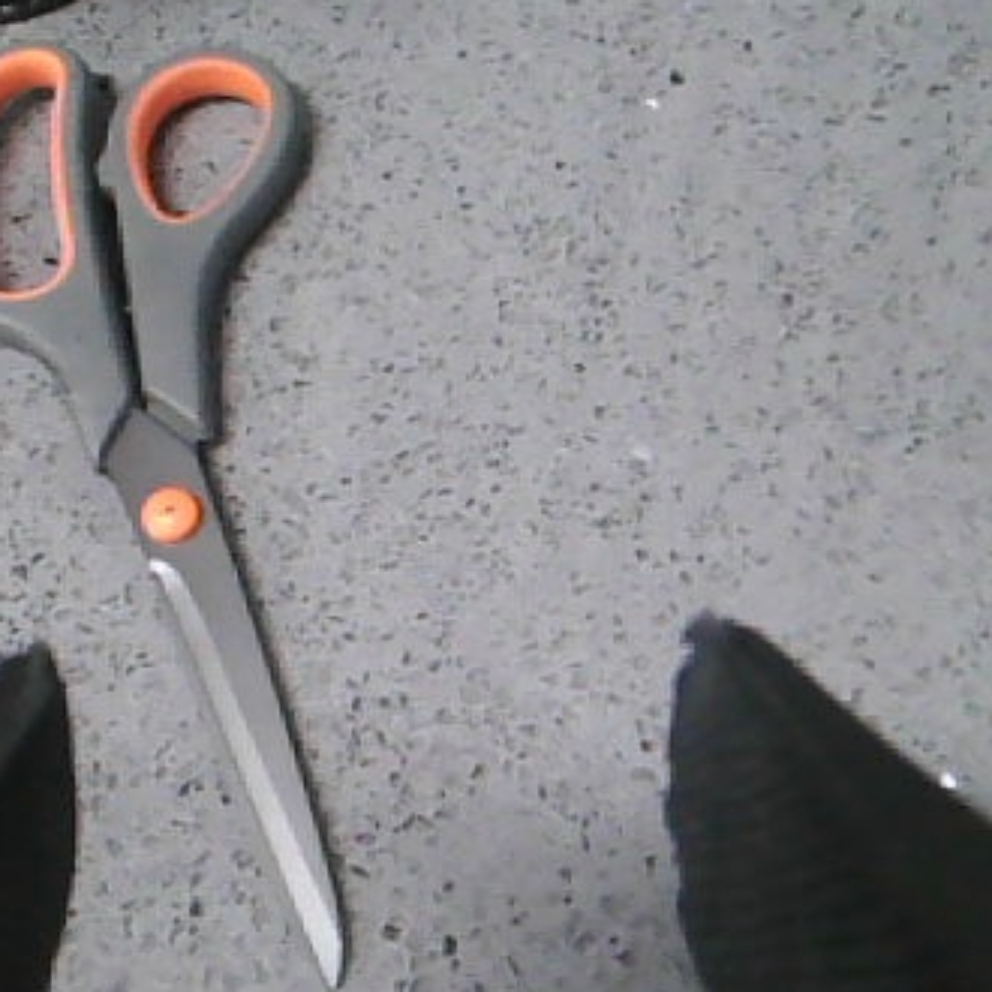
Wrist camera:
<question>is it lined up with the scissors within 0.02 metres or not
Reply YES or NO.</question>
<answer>NO</answer>
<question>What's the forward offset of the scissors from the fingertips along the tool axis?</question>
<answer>The along-axis distance from the fingertips to the scissors works out to 0.171 metres.</answer>
